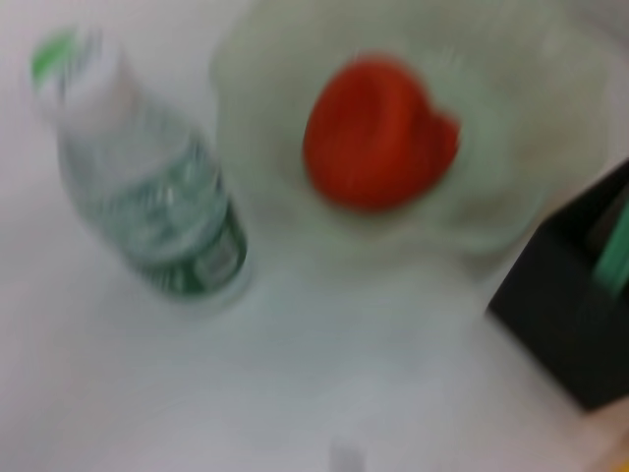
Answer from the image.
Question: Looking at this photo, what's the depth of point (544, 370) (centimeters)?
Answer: around 31.7cm

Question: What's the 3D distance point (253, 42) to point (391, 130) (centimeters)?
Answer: around 11.7cm

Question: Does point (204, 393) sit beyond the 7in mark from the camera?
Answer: yep

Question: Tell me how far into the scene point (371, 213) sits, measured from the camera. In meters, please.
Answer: around 0.358m

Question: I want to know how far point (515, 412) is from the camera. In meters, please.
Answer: around 0.308m

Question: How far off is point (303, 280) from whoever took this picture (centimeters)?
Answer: around 34.8cm

